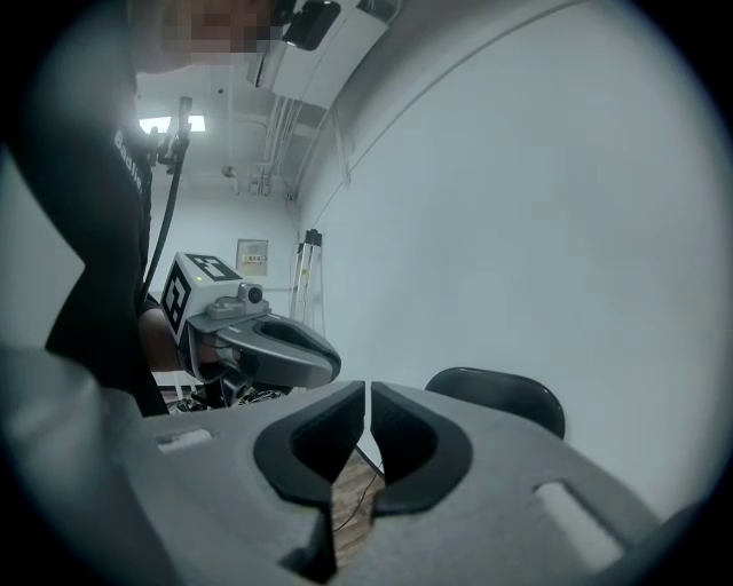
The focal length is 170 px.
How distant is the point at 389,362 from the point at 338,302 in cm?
65.7

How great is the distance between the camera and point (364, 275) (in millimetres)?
992

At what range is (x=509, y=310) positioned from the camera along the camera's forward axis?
1.231 ft

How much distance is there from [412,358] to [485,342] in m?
0.320

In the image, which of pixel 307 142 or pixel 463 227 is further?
pixel 307 142

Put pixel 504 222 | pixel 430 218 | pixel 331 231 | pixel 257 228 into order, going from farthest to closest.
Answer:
pixel 257 228 > pixel 331 231 > pixel 430 218 > pixel 504 222

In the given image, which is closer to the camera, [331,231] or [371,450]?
[371,450]

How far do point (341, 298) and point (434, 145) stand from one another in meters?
1.055

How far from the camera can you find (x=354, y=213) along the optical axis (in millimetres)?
1065

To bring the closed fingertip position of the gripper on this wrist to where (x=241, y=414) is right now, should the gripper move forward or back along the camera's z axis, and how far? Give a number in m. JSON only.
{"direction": "back", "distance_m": 0.048}

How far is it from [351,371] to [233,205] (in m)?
3.064

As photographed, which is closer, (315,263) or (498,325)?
(498,325)

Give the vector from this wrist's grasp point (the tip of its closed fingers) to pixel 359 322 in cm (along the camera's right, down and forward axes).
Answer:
(-5.8, 11.8, 95.0)

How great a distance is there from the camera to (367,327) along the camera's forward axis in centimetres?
98.4

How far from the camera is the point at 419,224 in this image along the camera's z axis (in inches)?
24.77

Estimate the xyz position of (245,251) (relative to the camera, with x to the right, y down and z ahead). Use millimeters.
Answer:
(-1944, -684, 2330)

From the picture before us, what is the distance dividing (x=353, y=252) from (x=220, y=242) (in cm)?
250.1

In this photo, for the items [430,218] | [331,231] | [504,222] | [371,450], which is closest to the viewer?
[504,222]

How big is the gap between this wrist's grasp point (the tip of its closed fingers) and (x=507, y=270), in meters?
0.463

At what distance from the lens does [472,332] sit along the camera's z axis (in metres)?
0.473

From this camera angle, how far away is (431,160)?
0.526 meters

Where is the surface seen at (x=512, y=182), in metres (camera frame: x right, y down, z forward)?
(0.369, -0.290, 0.321)

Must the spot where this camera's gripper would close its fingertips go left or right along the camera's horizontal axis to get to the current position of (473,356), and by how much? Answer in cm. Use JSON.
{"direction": "right", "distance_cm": 32.6}

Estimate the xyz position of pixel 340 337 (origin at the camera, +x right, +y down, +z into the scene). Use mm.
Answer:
(-221, 325, 1291)

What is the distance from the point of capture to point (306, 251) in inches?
62.92

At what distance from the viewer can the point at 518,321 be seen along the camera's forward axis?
35.4 centimetres

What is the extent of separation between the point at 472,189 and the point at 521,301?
1.137 ft
